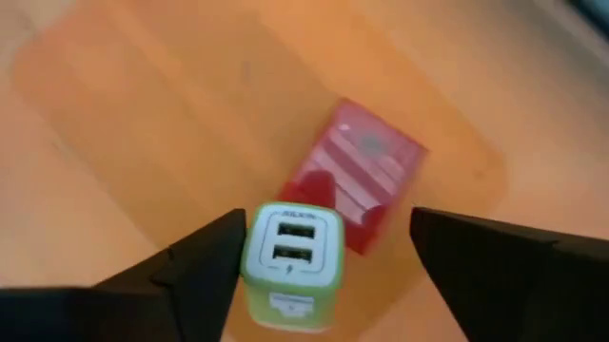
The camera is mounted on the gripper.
### How should I move — left/right, up/down — so the gripper aims at the green-and-white USB charger cube at 287,261? Report lengths in inches.
0.6 left, 0.1 down

### Starting from the current fingertip position, how should the arm move in the gripper frame to reach the red block at 366,176? Report lengths in inches.
0.7 right, 0.2 up, 1.3 forward

### What's the depth of the green-and-white USB charger cube at 287,261 in this frame? Report lengths in inches.
3.6

